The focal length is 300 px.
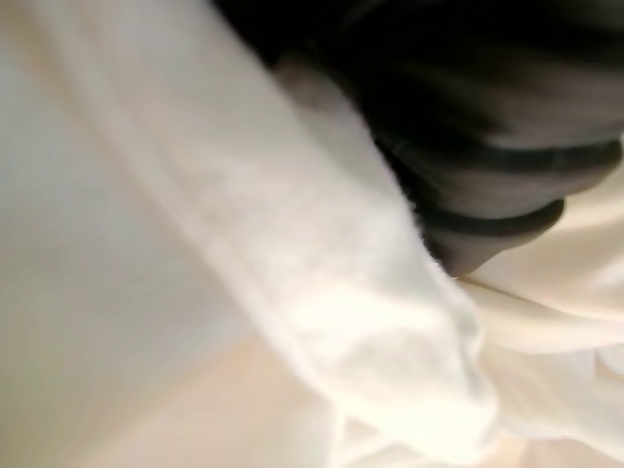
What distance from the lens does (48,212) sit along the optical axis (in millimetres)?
72

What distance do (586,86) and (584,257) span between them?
0.164ft

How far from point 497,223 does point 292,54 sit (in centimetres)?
5.5

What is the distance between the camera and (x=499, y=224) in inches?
2.55

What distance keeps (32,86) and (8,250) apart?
0.184 ft

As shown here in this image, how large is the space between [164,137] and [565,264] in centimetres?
10.2

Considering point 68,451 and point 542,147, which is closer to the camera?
point 542,147

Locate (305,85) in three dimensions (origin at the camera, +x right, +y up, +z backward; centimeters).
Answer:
(-0.3, 3.3, -6.2)

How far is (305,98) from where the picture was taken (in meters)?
0.062

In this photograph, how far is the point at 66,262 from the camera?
0.250 ft

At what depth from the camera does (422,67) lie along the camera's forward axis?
0.162ft

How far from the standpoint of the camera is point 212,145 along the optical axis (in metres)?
0.063

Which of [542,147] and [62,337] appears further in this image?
[62,337]

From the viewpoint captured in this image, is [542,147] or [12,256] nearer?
[542,147]

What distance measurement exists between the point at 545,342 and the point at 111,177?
0.125 metres

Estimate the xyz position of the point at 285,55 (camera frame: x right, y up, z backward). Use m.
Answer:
(-0.007, 0.039, -0.060)

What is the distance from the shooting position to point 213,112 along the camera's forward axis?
6.1cm

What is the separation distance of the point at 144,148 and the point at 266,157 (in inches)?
1.11

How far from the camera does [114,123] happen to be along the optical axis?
6.6 centimetres

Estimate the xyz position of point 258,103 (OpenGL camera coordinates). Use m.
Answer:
(-0.012, 0.030, -0.061)

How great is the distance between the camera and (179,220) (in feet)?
0.242
